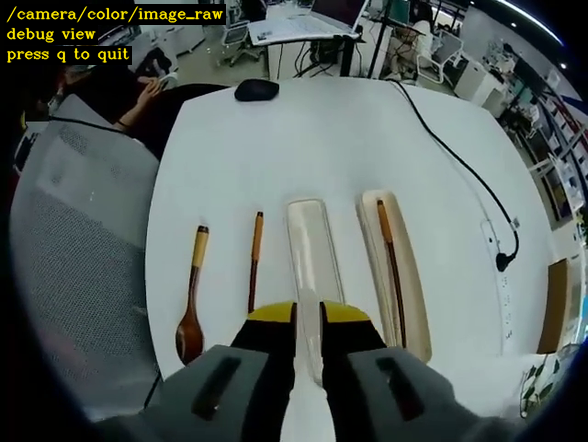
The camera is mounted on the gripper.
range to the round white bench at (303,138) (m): 0.306
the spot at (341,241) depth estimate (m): 0.236
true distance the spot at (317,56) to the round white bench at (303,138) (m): 2.262
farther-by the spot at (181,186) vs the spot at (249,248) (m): 0.035
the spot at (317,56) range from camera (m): 1.718
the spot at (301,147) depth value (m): 0.298
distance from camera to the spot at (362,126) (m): 0.325
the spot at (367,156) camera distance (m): 0.295
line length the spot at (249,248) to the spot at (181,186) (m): 0.160
